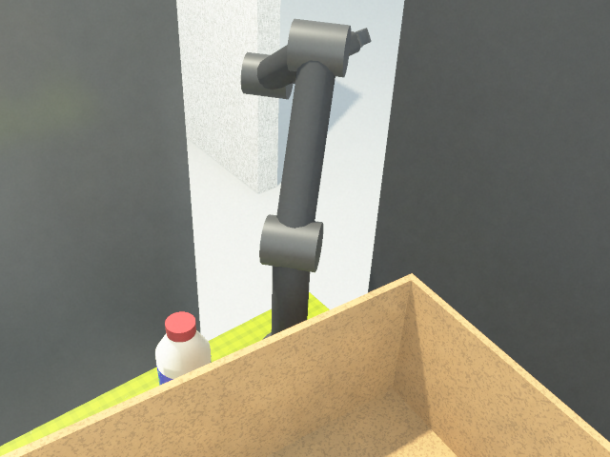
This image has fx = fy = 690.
What distance is the point at (559, 291) from the camera at? I need it in millimetres. Roughly is fine. Leave out the unit.
Answer: 753
The point at (270, 30) closer than 3000 mm to the lens? Answer yes or no.
Answer: yes
I want to know how far the point at (77, 392) is from the camera. I need it in millimetres. Roughly is fine. Leave out the unit.
Answer: 1216
Need depth of the point at (590, 130) from the camera. I need it in millimetres. Roughly is fine. Leave out the unit.
Answer: 653
Using depth, how far is the point at (590, 130) from the point at (77, 392)? I need it in millimetres. Roughly is fine. Leave out the unit.
Answer: 958
What's the distance from my viewpoint to the point at (55, 164)? I need it in millimetres. Roughly is fine. Leave out the unit.
Answer: 967
Quick one: depth of the point at (29, 237)? I need it in millimetres. Roughly is fine. Leave out the unit.
Answer: 999
Say the depth of the point at (174, 399). I need it in millimetres. Roughly is fine. Leave out the unit.
Answer: 583
